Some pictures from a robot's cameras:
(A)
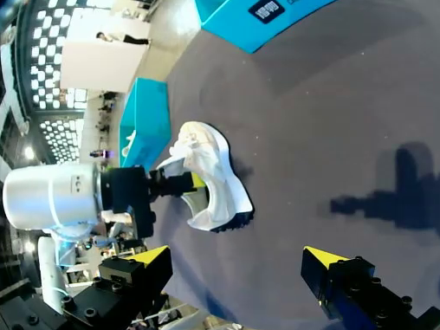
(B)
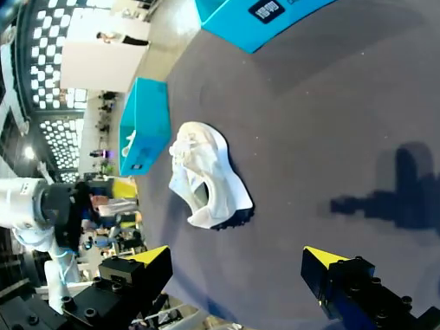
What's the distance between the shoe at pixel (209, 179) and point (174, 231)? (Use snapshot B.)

about 39.8 centimeters

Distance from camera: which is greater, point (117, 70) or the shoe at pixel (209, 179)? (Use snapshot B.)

point (117, 70)

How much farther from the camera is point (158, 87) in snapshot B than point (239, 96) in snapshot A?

31.1 centimeters

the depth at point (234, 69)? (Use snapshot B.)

about 40.6 centimeters

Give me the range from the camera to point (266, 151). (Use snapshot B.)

about 33.2 centimeters

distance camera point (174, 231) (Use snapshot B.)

about 63.4 centimeters

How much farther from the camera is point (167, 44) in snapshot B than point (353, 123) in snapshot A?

298.4 centimeters

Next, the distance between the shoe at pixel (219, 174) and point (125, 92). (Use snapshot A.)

about 734.8 centimeters

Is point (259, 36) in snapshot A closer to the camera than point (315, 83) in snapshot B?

no

